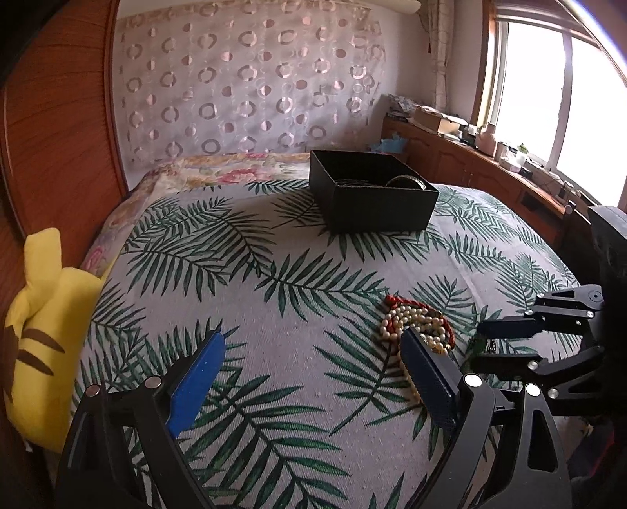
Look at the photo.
Between the spot at pixel (398, 138) and the spot at pixel (229, 308), the greater distance from the camera belongs to the spot at pixel (398, 138).
The distance between the lens and the spot at pixel (222, 227) is 0.255 m.
Of the spot at pixel (272, 375) and the spot at pixel (168, 380), the one sitting further away is the spot at pixel (272, 375).
From the lens, the spot at pixel (312, 207) is about 0.297 m away.
The distance between the lens and the spot at pixel (186, 353) is 0.143 m.
Measured point to point, the spot at pixel (312, 207) and the spot at pixel (229, 308) are 0.173 m apart.
